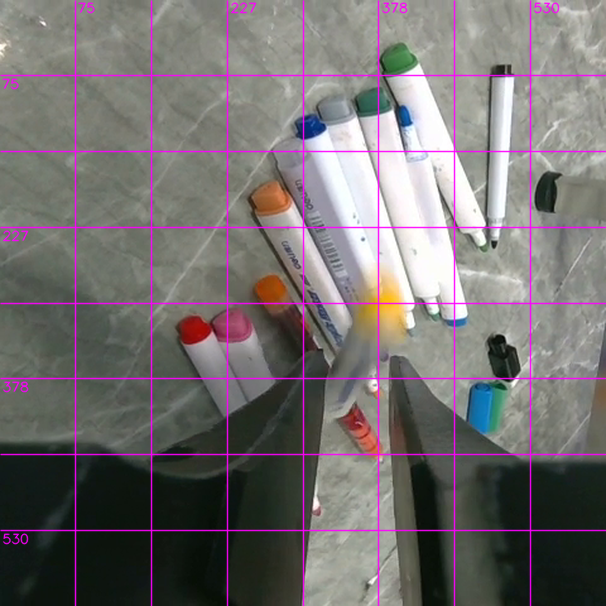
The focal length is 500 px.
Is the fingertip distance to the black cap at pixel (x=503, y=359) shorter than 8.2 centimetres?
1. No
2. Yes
1
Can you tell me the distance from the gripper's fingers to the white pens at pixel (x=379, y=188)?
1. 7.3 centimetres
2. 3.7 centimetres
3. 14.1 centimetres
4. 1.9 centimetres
1
